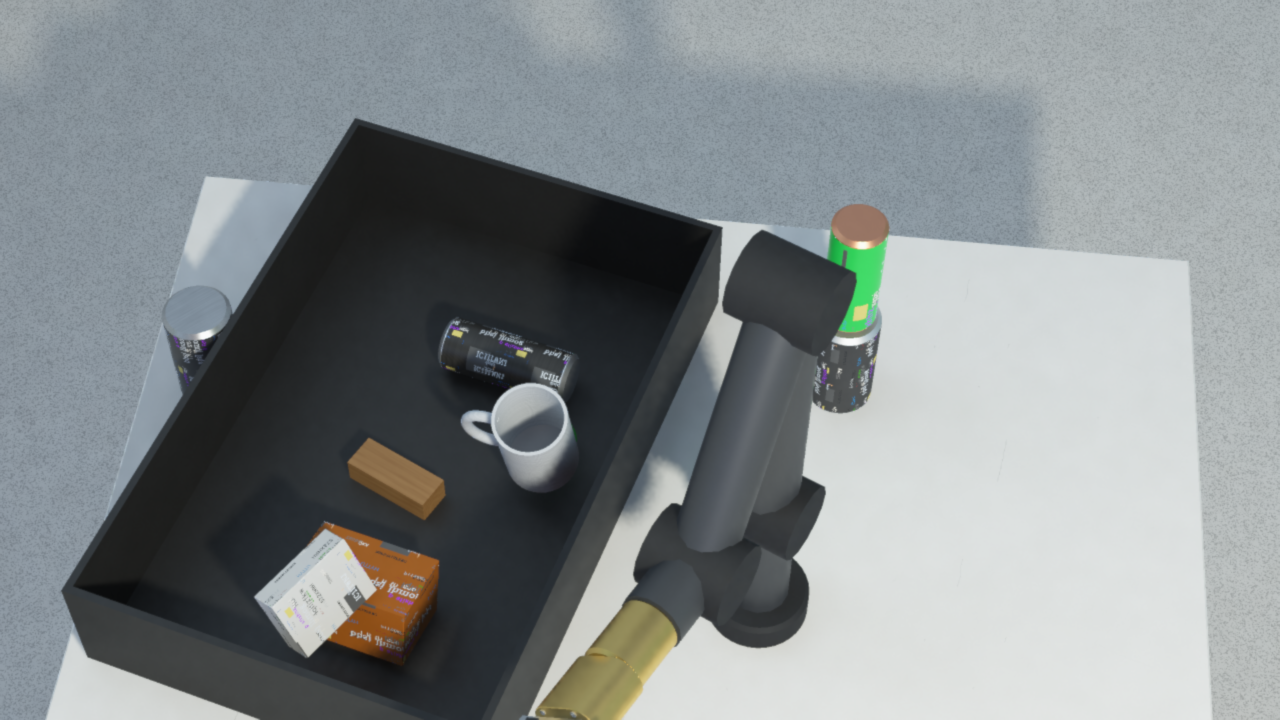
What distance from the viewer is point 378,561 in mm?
2026

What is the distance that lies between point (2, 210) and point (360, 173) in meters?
1.229

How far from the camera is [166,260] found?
10.838 ft

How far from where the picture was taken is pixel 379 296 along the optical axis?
2296mm

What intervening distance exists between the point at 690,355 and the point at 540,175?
0.772ft

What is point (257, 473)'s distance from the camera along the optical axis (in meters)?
2.165

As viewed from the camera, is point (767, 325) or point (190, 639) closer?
point (767, 325)

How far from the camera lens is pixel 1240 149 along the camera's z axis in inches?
135.84

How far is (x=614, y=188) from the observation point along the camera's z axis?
3.393 m

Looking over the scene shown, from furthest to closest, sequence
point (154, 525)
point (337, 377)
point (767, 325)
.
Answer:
point (337, 377) → point (154, 525) → point (767, 325)

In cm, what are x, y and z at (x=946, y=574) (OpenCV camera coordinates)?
(28.9, 20.3, 210.7)

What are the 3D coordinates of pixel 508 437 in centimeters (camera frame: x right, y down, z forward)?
(-12.5, 7.4, 212.0)

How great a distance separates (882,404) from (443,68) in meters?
1.515

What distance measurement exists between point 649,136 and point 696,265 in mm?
1230

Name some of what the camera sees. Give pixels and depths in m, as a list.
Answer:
- box [315,593]: 1.941 m
- can [862,256]: 2.026 m

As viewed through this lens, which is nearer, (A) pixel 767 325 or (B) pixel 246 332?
(A) pixel 767 325

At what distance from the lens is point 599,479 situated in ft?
6.642

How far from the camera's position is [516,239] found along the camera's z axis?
2332mm
